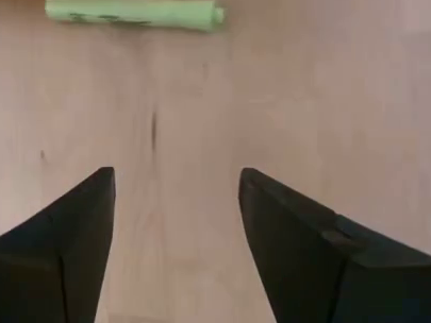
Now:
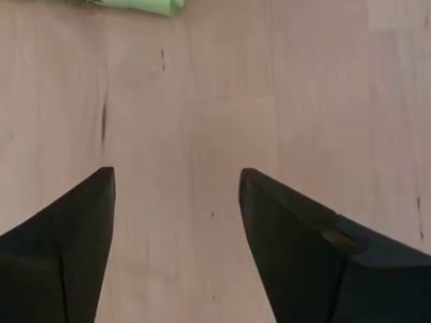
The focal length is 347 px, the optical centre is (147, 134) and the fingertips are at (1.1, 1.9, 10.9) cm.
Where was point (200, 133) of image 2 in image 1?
[242, 139]
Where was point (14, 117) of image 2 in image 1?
[73, 130]
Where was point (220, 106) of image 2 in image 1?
[261, 113]
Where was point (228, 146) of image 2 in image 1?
[269, 151]
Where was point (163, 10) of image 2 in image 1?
[204, 26]
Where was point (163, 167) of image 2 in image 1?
[208, 171]
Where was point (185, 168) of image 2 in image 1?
[229, 172]
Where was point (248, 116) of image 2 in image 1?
[288, 122]
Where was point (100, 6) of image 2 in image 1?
[147, 27]
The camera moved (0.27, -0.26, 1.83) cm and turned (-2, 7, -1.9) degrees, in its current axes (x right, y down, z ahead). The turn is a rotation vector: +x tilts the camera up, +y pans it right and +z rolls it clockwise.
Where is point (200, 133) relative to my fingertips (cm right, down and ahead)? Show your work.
Same point in image 1: (242, 139)
Lens distortion: small
With the camera's turn undone = (242, 139) rotated by (2, -7, 1.9) degrees = (198, 129)
Disparity in y = 129 - 133 = -4 px, too small to triangulate
Depth by eye: about 19.5 cm
Right of the camera = (x - centre x) * depth / focal length = (200 - 147) * 19.5 / 347 = 3.0 cm
Down from the camera = (y - centre y) * depth / focal length = (133 - 134) * 19.5 / 347 = -0.1 cm
Offset = (right, down, depth) - fingertips = (3.0, -0.1, 19.5) - (1.1, 1.9, 10.9) = (1.9, -2.0, 8.6) cm
Between the fingers? no
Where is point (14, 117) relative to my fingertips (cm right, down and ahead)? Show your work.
Same point in image 1: (73, 130)
Lens distortion: small
With the camera's turn undone = (73, 130) rotated by (2, -7, 1.9) degrees = (28, 114)
Disparity in x = 28 - 14 = 14 px
Pixels from centre = 28 - 147 = -119 px
Depth = (focal length * move right - pixels from centre * move ahead) / disparity = (347 * 0.27 - (-119) * 1.83) / 14 = (93.69 - (-217.77)) / 14 = 311.46 / 14 = 22.2 cm
Right of the camera = (x - centre x) * depth / focal length = (14 - 147) * 22.2 / 347 = -8.5 cm
Down from the camera = (y - centre y) * depth / focal length = (117 - 134) * 22.2 / 347 = -1.1 cm
Offset = (right, down, depth) - fingertips = (-8.5, -1.1, 22.2) - (1.1, 1.9, 10.9) = (-9.6, -3.0, 11.3) cm
Between the fingers? no
